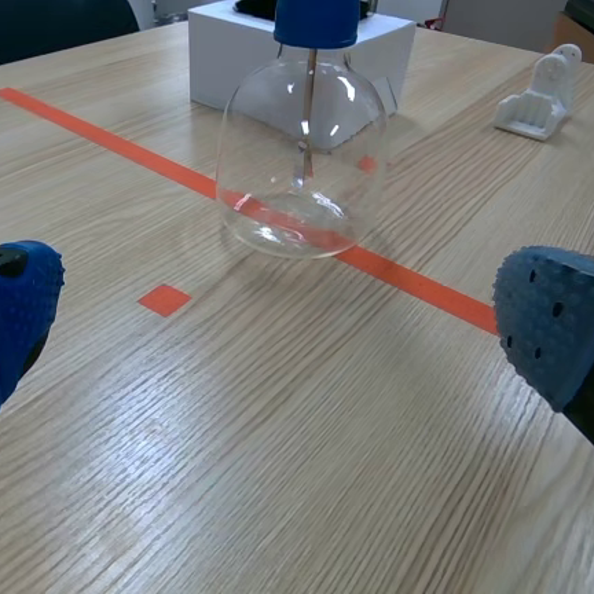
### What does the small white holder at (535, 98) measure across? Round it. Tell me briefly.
To fit around the small white holder at (535, 98), the fingers should spread 4 centimetres.

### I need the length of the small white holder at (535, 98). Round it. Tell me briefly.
Taking its longest dimension, the small white holder at (535, 98) measures about 8 centimetres.

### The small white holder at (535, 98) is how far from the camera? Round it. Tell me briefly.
From the lens, the small white holder at (535, 98) is about 45 centimetres away.

